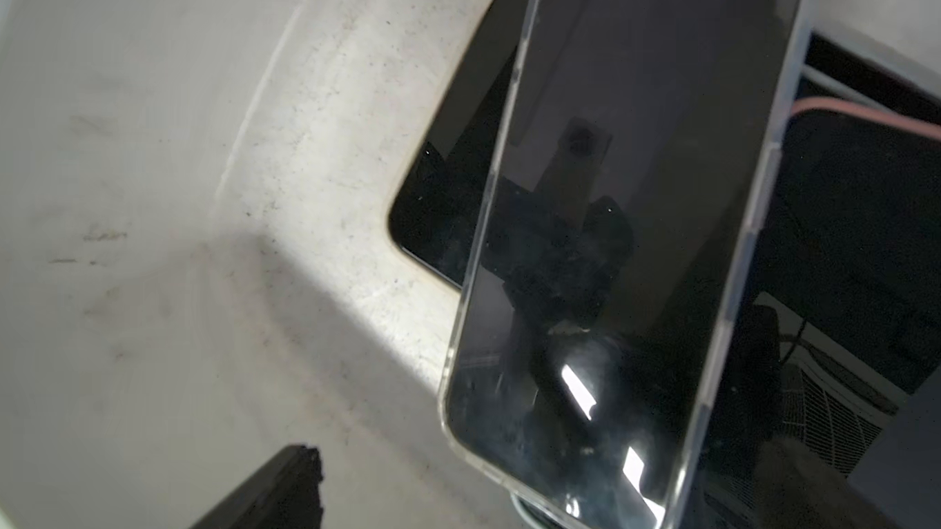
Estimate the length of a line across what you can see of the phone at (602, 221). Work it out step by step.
Actual span: about 8.0 cm
Edges: (485, 193), (749, 256)
Span in the image = sqrt((749 - 485)^2 + (256 - 193)^2) = 271 px
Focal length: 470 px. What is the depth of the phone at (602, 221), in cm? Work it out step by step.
Depth = focal length * actual span / span in the image = 470 * 8.0 / 271 = 13.9 cm
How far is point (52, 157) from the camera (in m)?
0.133
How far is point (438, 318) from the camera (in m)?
0.175
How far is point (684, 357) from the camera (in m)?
0.132
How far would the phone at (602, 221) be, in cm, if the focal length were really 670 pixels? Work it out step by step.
Depth = focal length * actual span / span in the image = 670 * 8.0 / 271 = 19.8 cm
